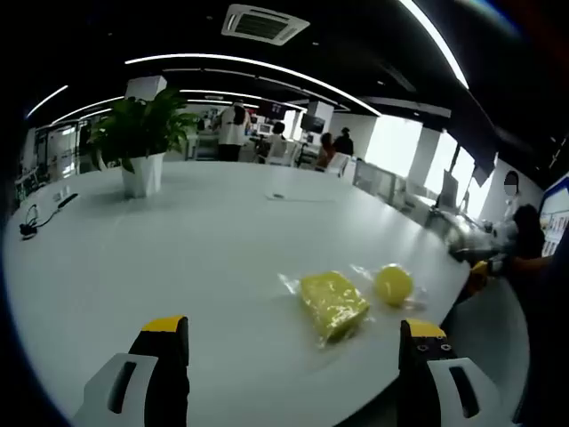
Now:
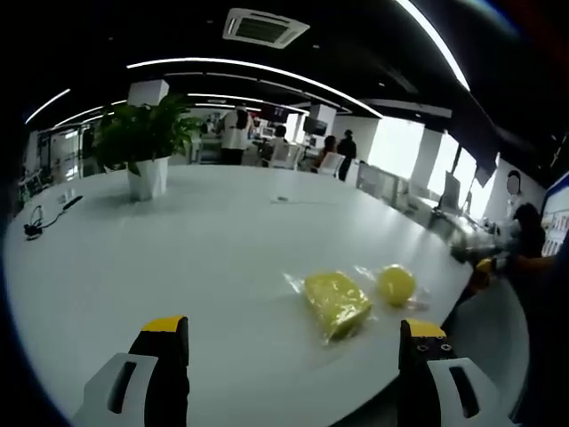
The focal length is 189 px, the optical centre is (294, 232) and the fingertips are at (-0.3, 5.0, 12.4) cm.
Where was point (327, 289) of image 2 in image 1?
[323, 290]
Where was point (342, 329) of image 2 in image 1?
[339, 331]
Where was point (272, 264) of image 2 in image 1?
[267, 264]
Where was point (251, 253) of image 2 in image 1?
[246, 253]
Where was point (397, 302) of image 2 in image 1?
[395, 302]
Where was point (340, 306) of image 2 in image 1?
[337, 308]
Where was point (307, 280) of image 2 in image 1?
[303, 281]
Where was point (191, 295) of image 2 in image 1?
[185, 295]
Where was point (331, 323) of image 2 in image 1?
[327, 326]
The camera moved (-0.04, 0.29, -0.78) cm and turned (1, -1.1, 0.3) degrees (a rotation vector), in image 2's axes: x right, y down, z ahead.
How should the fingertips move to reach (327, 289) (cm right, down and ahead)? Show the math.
In image 1: (323, 290)
Lens distortion: small
With the camera's turn undone = (323, 290) rotated by (-1, 1.1, -0.3) degrees = (327, 294)
Disparity in y = 294 - 289 = 5 px, too small to triangulate
Depth by eye: about 24.9 cm
Right of the camera: about 4.6 cm
Down from the camera: about 7.8 cm
From the fingertips = (right, down, depth) - fingertips = (4.6, 7.8, 24.9) - (-0.3, 5.0, 12.4) = (4.9, 2.8, 12.5) cm
Is that point where the fingertips would close? no
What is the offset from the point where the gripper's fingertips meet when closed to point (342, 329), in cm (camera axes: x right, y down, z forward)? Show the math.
In image 1: (339, 331)
Lens distortion: too large to triangulate
Depth by eye: about 21.3 cm
Right of the camera: about 6.2 cm
Down from the camera: about 12.4 cm
From the fingertips = (right, down, depth) - fingertips = (6.2, 12.4, 21.3) - (-0.3, 5.0, 12.4) = (6.5, 7.4, 8.9) cm
Is that point where the fingertips would close? no
